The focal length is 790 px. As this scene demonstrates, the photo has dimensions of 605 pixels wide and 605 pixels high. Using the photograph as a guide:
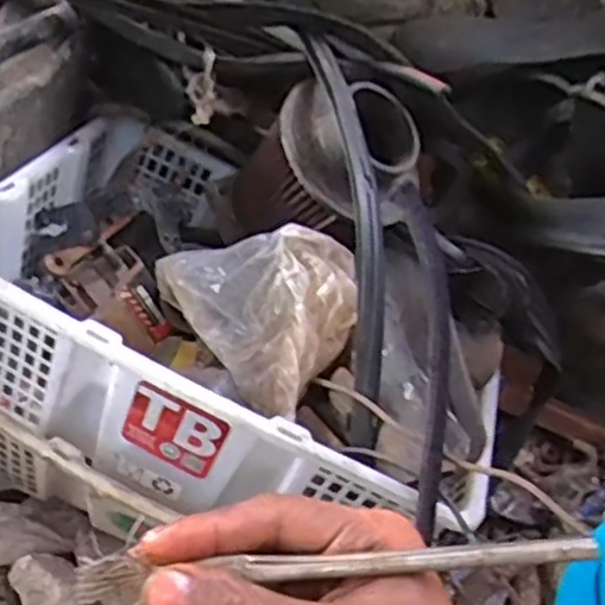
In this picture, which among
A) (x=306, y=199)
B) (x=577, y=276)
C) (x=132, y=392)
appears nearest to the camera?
(x=132, y=392)

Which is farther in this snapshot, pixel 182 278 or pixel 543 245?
pixel 543 245

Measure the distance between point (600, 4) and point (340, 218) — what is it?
333 mm

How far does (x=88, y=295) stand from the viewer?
0.704 metres

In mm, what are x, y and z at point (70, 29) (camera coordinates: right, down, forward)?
(-204, -238, 700)

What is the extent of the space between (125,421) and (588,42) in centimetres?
54.1

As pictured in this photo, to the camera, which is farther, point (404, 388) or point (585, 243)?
point (585, 243)

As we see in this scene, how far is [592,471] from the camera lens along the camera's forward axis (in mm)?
920

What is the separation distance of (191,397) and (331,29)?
366 millimetres

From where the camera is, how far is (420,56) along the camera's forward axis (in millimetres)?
783

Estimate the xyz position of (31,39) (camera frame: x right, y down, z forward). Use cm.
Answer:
(-21.6, -20.8, 63.1)

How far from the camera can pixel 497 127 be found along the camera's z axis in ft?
2.702

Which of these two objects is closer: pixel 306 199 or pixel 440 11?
pixel 306 199

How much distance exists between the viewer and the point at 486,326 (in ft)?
2.355

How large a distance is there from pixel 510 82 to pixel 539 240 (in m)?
0.144

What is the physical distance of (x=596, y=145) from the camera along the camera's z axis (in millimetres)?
738

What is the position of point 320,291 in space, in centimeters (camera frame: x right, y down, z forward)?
(1.3, -0.7, 62.0)

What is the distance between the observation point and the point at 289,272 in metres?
0.625

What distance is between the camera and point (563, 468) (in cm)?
92.2

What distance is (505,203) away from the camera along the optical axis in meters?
0.778

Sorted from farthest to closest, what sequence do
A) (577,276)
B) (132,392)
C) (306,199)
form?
(577,276) > (306,199) > (132,392)

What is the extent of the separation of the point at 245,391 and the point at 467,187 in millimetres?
312

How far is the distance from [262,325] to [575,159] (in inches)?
13.02
